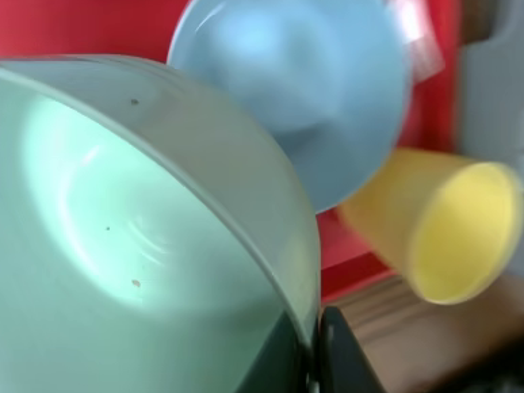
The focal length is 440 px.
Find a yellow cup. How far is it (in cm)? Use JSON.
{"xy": [431, 245], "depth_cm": 24.4}
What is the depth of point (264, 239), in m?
0.07
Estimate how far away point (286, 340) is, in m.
0.07
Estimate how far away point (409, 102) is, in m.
0.28
